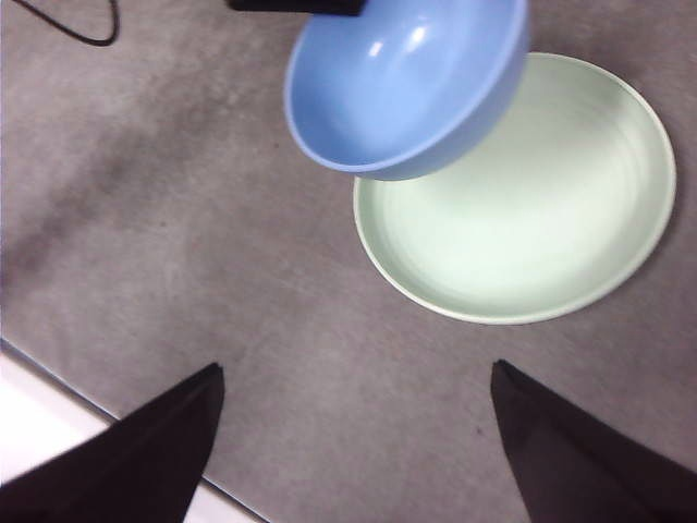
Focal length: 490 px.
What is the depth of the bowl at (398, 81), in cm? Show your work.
True size ≈ 13.2 cm
Opposite edges: (284, 89), (515, 89)
Size in the image = 515 - 284 = 231 px
Depth = focal length × true size / size in the image = 490 × 13.2 / 231 = 28.0 cm
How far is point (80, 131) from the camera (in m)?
0.52
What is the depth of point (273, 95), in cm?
44.8
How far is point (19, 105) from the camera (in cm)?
57.2
